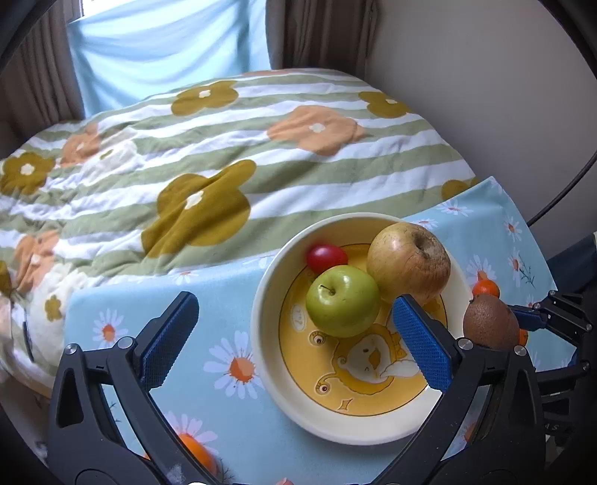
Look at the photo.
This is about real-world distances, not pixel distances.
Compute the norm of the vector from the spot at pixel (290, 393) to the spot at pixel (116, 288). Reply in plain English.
Estimated: 20.1 centimeters.
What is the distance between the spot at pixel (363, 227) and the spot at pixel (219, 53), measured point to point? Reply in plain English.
About 128.8 centimeters apart.
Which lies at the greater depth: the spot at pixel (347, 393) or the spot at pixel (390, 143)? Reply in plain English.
The more distant is the spot at pixel (390, 143).
